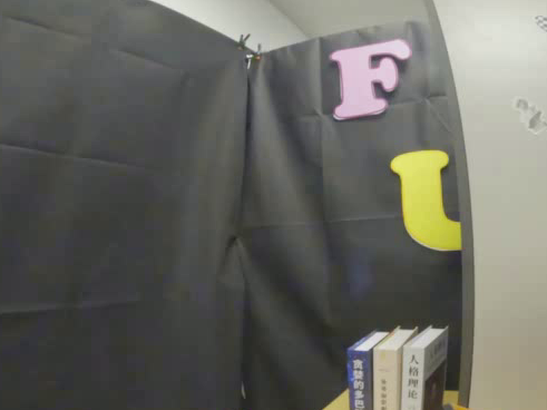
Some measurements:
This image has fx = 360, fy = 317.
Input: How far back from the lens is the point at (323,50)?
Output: 1.307 m, roughly.
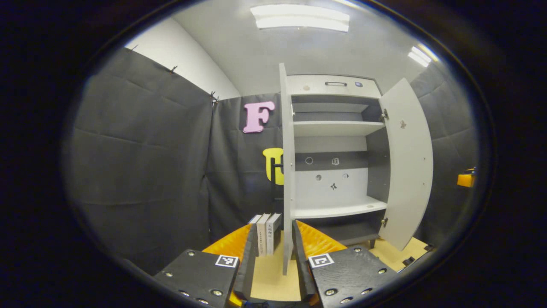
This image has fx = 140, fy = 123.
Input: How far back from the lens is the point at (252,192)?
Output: 1.117 m, roughly.
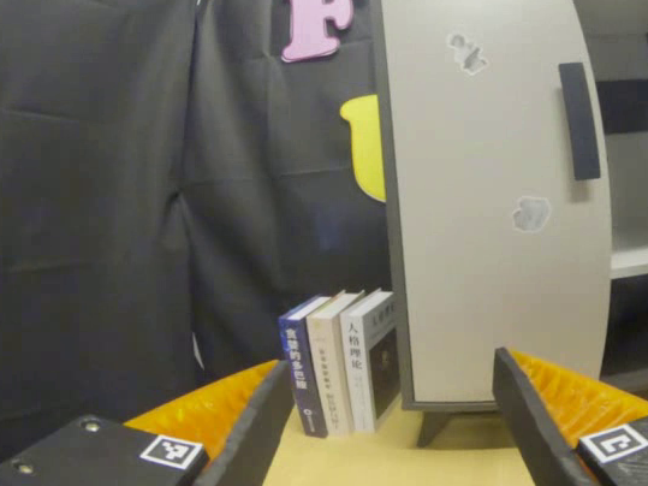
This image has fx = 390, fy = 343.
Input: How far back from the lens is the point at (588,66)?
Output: 0.345 m, roughly.
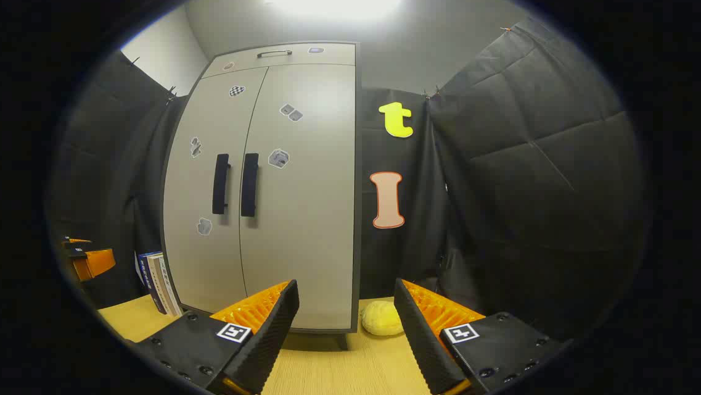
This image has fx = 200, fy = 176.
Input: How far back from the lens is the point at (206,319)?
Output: 0.061 m, roughly.
